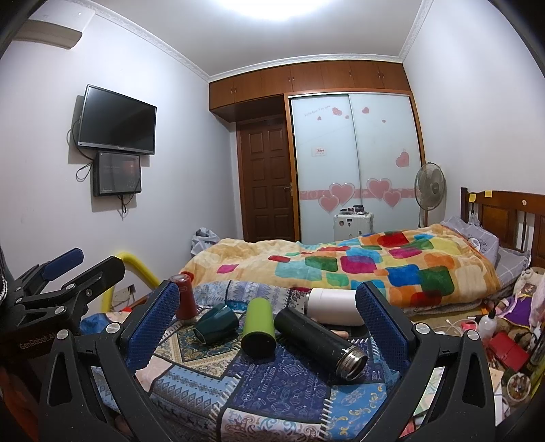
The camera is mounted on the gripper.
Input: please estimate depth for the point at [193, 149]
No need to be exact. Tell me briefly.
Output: 7 ft from the camera.
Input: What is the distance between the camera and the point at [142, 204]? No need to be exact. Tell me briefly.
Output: Maybe 5 ft.
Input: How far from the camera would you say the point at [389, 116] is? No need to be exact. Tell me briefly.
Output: About 6 ft from the camera.
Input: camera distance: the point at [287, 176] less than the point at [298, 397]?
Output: nope
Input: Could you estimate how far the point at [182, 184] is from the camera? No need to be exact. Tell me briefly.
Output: Its depth is about 6 ft.
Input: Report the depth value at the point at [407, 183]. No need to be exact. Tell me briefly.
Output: Its depth is about 6 ft.
